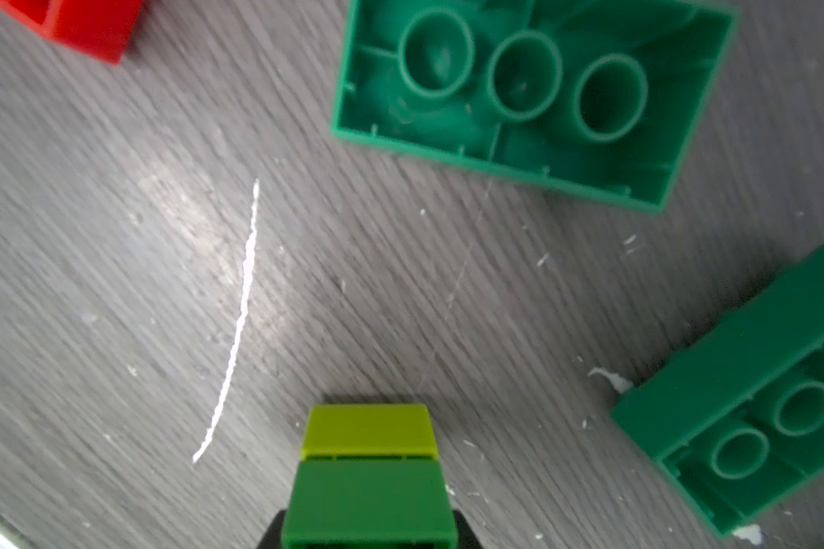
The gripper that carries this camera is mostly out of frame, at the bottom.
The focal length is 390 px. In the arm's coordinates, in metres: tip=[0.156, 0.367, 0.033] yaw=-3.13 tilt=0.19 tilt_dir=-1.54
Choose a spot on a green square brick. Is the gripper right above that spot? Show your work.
Green square brick: pixel (371, 533)
Where the gripper would land: (380, 529)
Offset right in the picture ≈ -0.002 m
Offset up in the picture ≈ 0.017 m
Picture right, in the arm's axes = (cos(yaw), sin(yaw)) = (cos(-3.13), sin(-3.13)) = (-1.000, -0.012)
Picture up, in the arm's axes = (-sin(yaw), cos(yaw)) = (0.012, -1.000)
Move = offset right × picture right + offset up × picture up = -0.002 × (-1.000, -0.012) + 0.017 × (0.012, -1.000) = (0.002, -0.017) m
Goal = tip + move = (0.156, 0.367) + (0.002, -0.017) = (0.158, 0.350) m
Distance to move = √(0.002² + (-0.017)²) = 0.017 m
Lined up (within 0.02 m)? 0.017 < 0.02, so yes
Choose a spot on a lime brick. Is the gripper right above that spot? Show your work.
Lime brick: pixel (368, 432)
Where the gripper would land: (380, 529)
Offset right in the picture ≈ -0.003 m
Offset up in the picture ≈ 0.021 m
Picture right, in the arm's axes = (cos(yaw), sin(yaw)) = (cos(-3.13), sin(-3.13)) = (-1.000, -0.012)
Picture up, in the arm's axes = (-sin(yaw), cos(yaw)) = (0.012, -1.000)
Move = offset right × picture right + offset up × picture up = -0.003 × (-1.000, -0.012) + 0.021 × (0.012, -1.000) = (0.003, -0.021) m
Goal = tip + move = (0.156, 0.367) + (0.003, -0.021) = (0.159, 0.346) m
Distance to move = √(0.003² + (-0.021)²) = 0.021 m
Lined up (within 0.02 m)? 0.021 ≥ 0.02, so no
